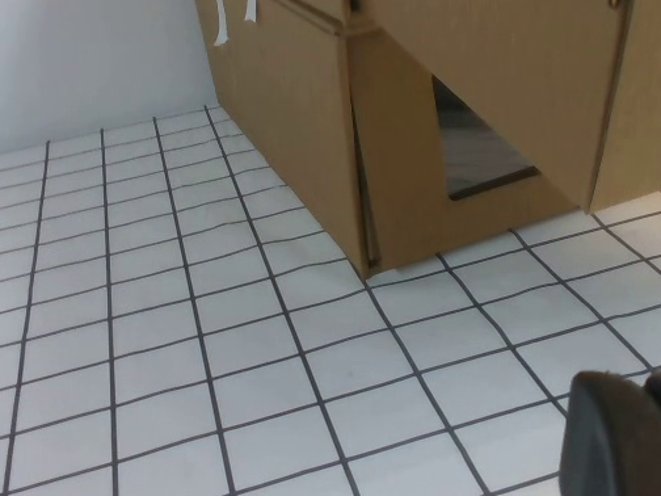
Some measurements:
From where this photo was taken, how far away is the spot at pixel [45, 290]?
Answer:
Approx. 50.6cm.
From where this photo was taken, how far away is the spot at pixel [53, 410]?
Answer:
Approx. 40.0cm.
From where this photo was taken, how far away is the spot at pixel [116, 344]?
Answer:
Approx. 44.1cm.
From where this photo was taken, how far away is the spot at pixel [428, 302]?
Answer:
Approx. 42.2cm.
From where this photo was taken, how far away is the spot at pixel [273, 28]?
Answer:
Approx. 47.1cm.
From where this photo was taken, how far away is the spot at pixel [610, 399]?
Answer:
Approx. 10.4cm.
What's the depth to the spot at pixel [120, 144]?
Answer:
Approx. 70.5cm.
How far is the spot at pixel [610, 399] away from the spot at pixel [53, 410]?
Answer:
Approx. 34.9cm.
